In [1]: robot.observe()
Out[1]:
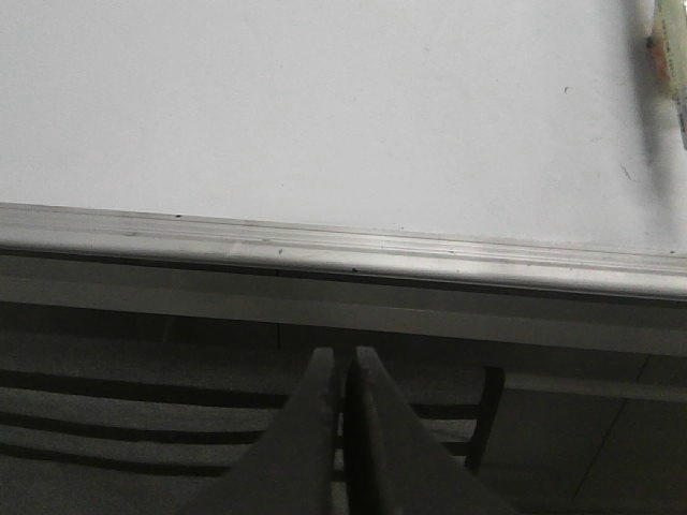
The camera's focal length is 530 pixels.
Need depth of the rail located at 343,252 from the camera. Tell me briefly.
237 mm.
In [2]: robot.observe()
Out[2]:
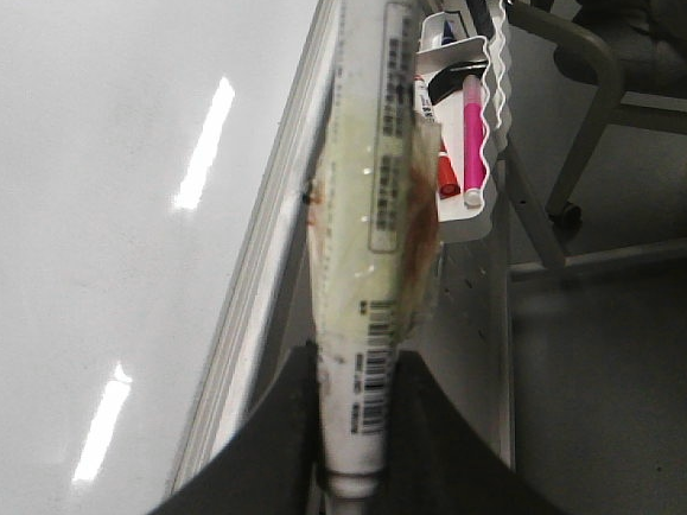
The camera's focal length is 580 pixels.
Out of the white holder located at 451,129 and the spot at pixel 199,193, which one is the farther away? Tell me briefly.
The white holder located at 451,129, by depth.
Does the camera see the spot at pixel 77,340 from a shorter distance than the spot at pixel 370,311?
nope
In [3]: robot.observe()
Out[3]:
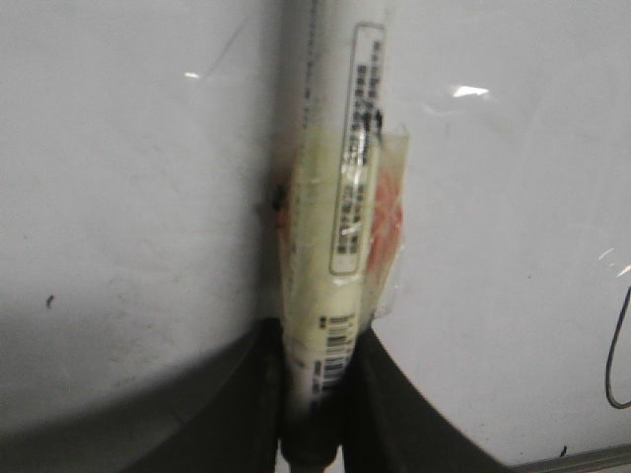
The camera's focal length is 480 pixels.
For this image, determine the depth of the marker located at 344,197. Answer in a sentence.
The depth is 86 mm.
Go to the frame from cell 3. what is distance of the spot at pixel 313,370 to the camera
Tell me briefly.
94 mm from the camera.
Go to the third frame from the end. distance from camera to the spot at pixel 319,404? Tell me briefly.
87 mm, roughly.
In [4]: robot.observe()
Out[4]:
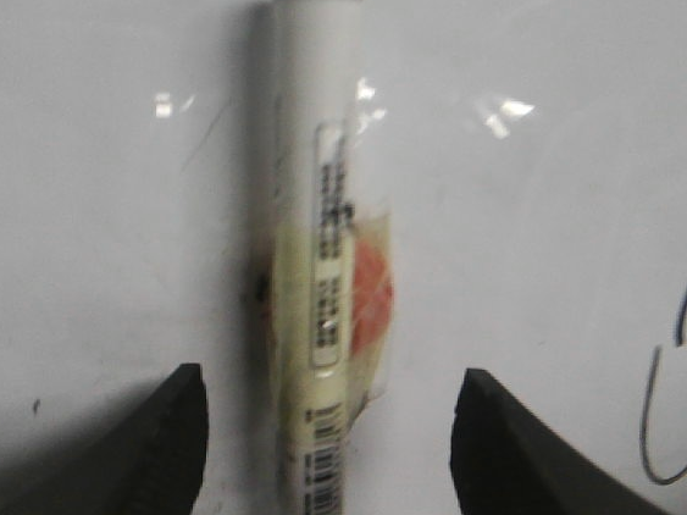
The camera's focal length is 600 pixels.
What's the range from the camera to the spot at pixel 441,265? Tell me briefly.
150 mm from the camera.
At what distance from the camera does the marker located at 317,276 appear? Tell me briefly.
112 mm.
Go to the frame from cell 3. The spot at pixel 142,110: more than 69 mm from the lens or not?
yep
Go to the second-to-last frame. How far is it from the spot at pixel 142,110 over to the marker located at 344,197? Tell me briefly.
Best guess: 44 mm.
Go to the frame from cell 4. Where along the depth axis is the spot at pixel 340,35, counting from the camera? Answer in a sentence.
That's 100 mm.
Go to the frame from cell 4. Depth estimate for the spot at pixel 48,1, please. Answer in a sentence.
It's about 103 mm away.
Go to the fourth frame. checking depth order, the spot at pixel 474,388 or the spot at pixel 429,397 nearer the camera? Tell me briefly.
The spot at pixel 474,388.
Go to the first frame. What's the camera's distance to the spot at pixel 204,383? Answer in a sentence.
The depth is 337 mm.
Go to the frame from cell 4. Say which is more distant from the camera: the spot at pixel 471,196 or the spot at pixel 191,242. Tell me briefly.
Probably the spot at pixel 471,196.
